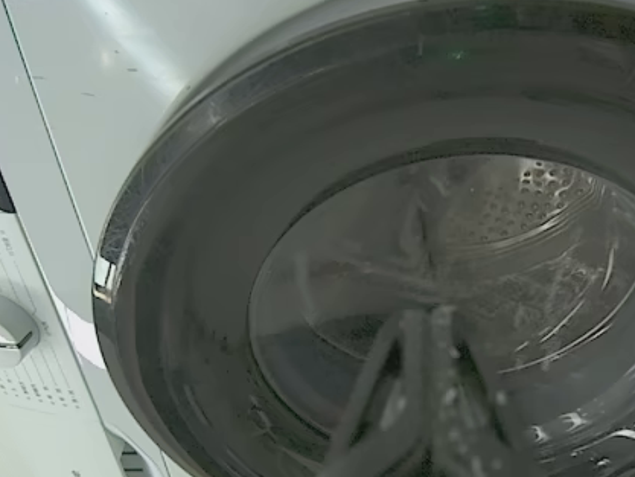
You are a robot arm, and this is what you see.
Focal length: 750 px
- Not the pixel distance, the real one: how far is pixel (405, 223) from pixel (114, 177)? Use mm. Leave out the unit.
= 180
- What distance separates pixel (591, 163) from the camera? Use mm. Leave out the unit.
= 389
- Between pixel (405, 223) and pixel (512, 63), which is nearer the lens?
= pixel (512, 63)
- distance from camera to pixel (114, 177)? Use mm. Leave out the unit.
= 466
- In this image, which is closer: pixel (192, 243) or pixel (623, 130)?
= pixel (623, 130)
